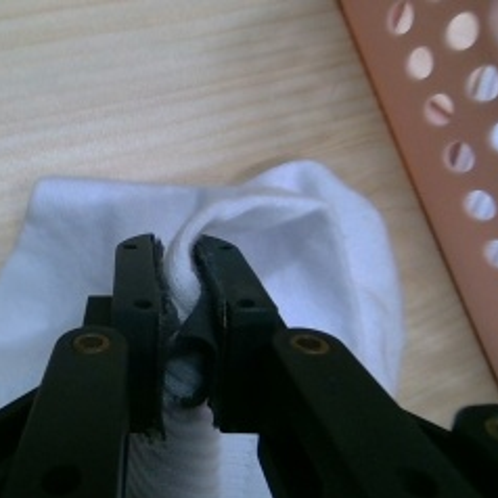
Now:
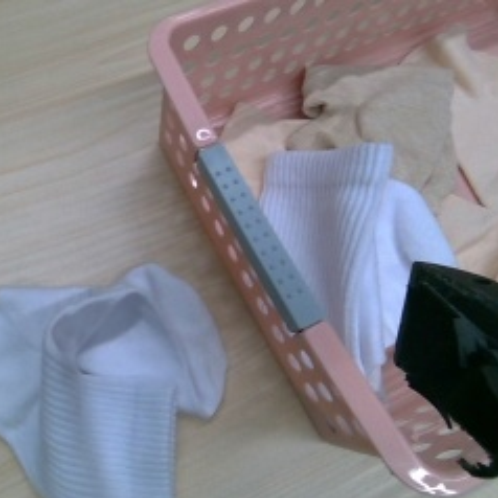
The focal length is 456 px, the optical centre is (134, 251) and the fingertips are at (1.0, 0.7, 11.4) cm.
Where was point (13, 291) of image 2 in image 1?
[63, 186]
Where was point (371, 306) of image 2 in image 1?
out of view
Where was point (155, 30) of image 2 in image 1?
out of view
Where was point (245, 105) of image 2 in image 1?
out of view
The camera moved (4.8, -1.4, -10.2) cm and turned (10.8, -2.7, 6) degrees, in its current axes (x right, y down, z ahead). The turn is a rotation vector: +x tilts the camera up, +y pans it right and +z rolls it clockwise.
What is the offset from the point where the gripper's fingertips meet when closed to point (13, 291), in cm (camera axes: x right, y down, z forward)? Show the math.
In image 1: (63, 186)
Lens distortion: small
With the camera's turn undone = (63, 186) rotated by (-10.8, 2.7, -6) degrees = (84, 279)
Disparity in x = 84 - 13 = 71 px
Pixels from centre = 84 - 134 = -50 px
Depth = (focal length * move right - pixels from centre * move ahead) / disparity = (456 * 4.8 - (-50) * (-10.2)) / 71 = (2188.8 - 510) / 71 = 1678.8 / 71 = 23.6 cm
Right of the camera = (x - centre x) * depth / focal length = (13 - 134) * 23.6 / 456 = -6.3 cm
Down from the camera = (y - centre y) * depth / focal length = (291 - 251) * 23.6 / 456 = 2.1 cm
Offset = (right, down, depth) - fingertips = (-6.3, 2.1, 23.6) - (1.0, 0.7, 11.4) = (-7.3, 1.4, 12.2) cm
Would the fingertips close on that exact spot? no
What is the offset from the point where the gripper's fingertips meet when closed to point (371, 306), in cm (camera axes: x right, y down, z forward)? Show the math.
In image 1: out of view, so can't triangulate
Estimated depth ≈ 20.1 cm
Right of the camera = (x - centre x) * depth / focal length = (371 - 134) * 20.1 / 456 = 10.4 cm
Down from the camera = (y - centre y) * depth / focal length = (306 - 251) * 20.1 / 456 = 2.4 cm
Offset = (right, down, depth) - fingertips = (10.4, 2.4, 20.1) - (1.0, 0.7, 11.4) = (9.4, 1.7, 8.7) cm
Would the fingertips close on that exact spot? no
